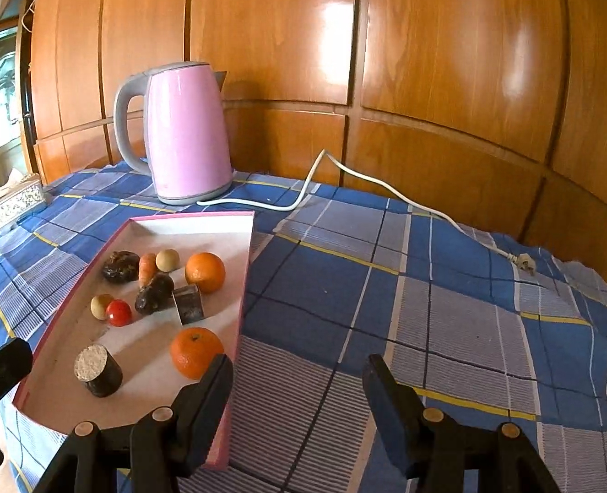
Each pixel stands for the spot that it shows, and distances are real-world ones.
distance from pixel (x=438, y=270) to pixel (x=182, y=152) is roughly 42.0 centimetres
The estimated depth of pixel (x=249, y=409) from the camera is 17.4 centimetres.
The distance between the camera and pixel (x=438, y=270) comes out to 34.3 centimetres.
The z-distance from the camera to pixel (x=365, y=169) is 52.0 centimetres.
